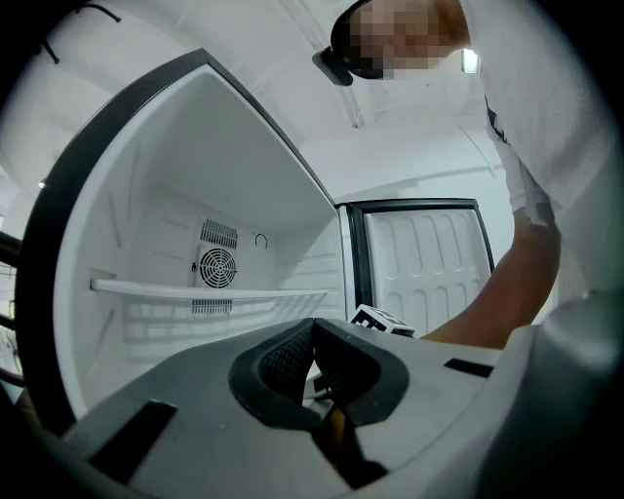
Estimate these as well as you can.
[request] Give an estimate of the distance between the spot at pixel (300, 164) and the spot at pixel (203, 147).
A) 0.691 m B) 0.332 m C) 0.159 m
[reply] C
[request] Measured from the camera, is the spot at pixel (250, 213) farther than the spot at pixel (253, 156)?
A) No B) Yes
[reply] B
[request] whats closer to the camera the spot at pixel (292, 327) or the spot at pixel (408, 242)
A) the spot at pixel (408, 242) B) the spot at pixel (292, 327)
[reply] B
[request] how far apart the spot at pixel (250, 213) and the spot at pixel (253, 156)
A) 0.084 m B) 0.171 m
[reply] B
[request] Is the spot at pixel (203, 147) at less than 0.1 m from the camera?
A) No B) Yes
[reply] A
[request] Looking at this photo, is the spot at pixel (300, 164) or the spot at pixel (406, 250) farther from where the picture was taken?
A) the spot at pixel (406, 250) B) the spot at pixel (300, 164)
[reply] A
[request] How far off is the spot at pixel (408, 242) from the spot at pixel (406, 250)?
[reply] 0.024 m
